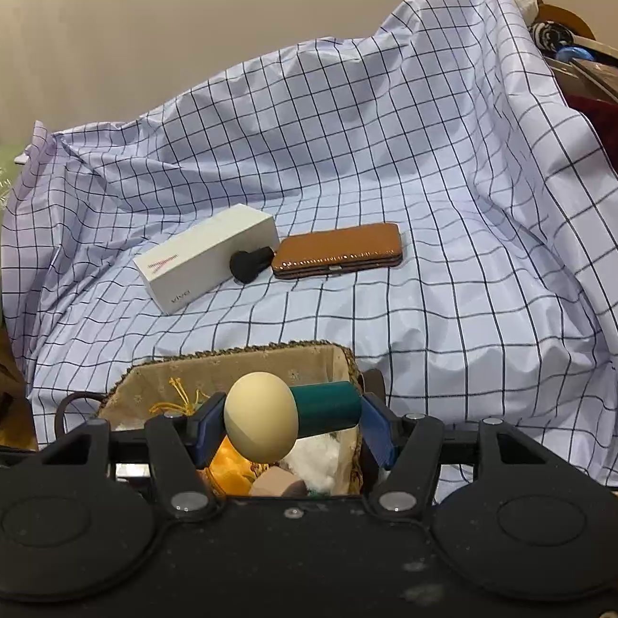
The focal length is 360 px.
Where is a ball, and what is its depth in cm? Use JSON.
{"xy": [261, 419], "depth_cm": 11.4}
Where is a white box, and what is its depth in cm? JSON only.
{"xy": [185, 266], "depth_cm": 40.8}
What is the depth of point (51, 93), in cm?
55.3
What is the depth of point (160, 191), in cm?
62.2
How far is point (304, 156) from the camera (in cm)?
57.9
